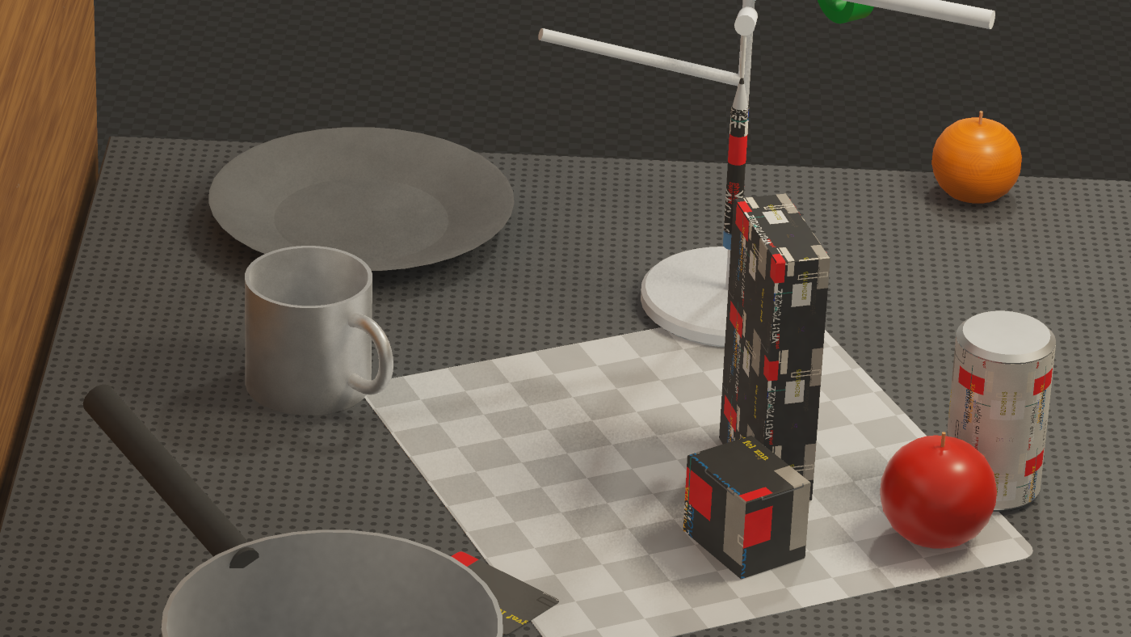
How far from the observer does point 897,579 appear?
104.57 inches

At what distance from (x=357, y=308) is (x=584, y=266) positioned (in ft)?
0.889

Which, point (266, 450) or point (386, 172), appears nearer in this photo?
point (266, 450)

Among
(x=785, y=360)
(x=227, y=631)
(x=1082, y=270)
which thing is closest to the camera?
(x=227, y=631)

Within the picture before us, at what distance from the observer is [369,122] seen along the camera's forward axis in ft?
16.069

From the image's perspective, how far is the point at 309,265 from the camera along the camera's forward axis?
112.18 inches

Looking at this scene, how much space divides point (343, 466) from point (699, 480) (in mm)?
255

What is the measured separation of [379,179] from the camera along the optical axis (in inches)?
122.31

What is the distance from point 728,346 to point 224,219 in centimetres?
45.0

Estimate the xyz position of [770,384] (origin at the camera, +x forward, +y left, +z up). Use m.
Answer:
(2.679, -0.135, -0.043)

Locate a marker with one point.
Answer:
(736, 158)

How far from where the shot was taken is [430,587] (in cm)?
247.0

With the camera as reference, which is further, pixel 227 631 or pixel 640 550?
pixel 640 550

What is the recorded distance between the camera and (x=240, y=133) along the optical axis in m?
4.861

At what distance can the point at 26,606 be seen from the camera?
2596 millimetres

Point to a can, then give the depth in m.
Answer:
(1004, 398), 2.683 m

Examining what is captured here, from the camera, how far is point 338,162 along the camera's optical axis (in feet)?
10.226

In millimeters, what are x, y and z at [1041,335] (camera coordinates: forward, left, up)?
(2694, -315, -11)

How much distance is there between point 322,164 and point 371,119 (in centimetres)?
179.8
